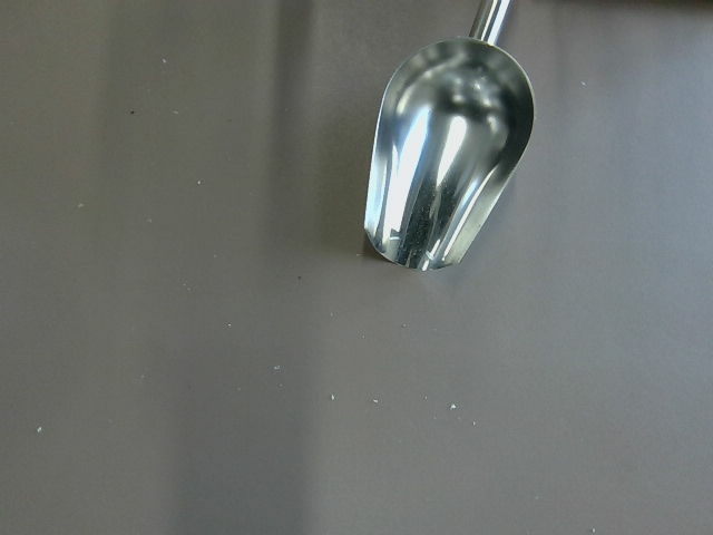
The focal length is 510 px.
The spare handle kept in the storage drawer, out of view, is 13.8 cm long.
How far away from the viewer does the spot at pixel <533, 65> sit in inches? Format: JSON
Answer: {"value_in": 14.6}
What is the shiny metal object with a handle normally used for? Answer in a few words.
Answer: Scooping up loose, dry material
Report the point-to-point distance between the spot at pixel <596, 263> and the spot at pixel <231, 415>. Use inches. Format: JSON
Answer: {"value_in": 10.7}
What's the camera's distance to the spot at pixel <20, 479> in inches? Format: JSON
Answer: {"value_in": 13.4}
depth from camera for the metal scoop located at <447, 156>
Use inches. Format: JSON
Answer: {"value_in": 13.2}
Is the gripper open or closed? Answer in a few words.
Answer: Can't tell, no gripper fingers visible
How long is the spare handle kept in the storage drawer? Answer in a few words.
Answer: 13.8 cm
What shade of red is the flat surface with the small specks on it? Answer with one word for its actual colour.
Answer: Grey
